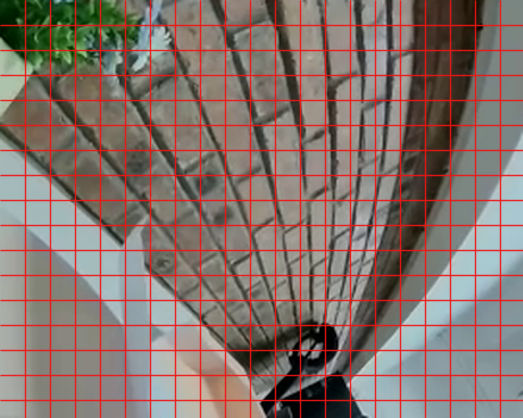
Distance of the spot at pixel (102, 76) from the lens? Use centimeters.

25.9

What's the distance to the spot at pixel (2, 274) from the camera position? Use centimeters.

12.3

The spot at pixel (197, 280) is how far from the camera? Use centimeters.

53.2

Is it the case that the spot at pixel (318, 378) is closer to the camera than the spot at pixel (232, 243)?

no

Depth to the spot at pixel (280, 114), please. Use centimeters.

41.1

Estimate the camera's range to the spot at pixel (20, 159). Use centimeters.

22.9

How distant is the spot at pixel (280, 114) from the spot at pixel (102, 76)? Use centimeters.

22.4

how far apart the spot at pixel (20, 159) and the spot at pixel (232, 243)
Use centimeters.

36.1

